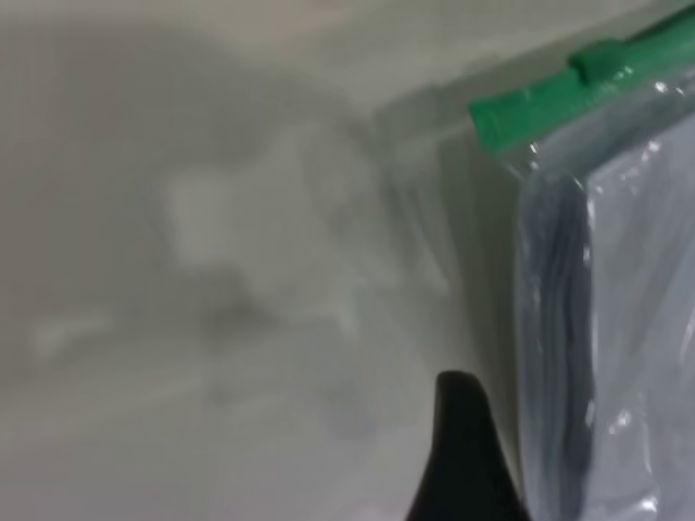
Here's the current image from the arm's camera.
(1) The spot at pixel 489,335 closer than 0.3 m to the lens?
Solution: Yes
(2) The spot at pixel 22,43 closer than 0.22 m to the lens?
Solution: Yes
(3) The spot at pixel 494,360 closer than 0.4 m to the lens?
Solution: Yes
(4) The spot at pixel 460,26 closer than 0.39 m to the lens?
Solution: Yes
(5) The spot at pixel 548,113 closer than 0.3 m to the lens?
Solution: Yes
